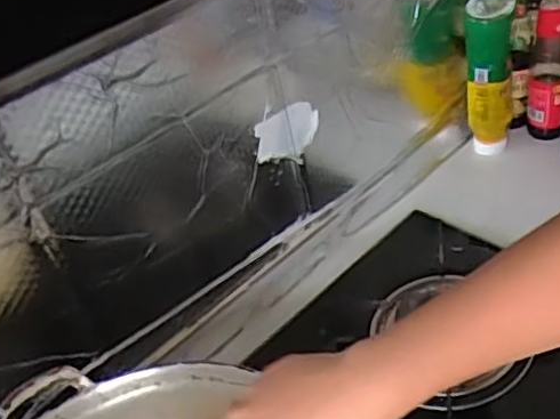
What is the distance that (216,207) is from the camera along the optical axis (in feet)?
2.723

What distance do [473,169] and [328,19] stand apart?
34.9 centimetres

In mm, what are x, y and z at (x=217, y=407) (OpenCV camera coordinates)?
(-55, 181, 656)

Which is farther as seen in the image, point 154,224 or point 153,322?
point 154,224

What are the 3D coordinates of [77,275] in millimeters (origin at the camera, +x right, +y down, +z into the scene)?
(-193, 66, 730)

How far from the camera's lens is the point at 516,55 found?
39.17 inches

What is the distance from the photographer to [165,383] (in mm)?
659

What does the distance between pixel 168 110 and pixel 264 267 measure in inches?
9.93

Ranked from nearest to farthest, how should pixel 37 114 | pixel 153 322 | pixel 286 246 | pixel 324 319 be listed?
pixel 37 114 < pixel 153 322 < pixel 286 246 < pixel 324 319

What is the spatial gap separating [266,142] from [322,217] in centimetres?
16.0

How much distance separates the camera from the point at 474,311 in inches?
15.48

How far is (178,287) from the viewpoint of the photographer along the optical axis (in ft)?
2.754

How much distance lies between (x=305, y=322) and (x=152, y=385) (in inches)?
15.84

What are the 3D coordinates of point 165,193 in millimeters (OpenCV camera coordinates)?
(-144, -20, 956)

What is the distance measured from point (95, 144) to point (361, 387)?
37.8cm

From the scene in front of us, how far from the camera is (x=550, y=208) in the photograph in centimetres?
96.2

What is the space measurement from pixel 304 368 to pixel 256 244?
44.6 cm

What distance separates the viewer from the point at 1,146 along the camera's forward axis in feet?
2.079

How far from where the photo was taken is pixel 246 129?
2.593 ft

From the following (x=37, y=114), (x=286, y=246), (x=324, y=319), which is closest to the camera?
(x=37, y=114)

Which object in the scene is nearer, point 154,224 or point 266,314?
point 266,314

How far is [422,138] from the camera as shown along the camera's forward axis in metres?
1.052
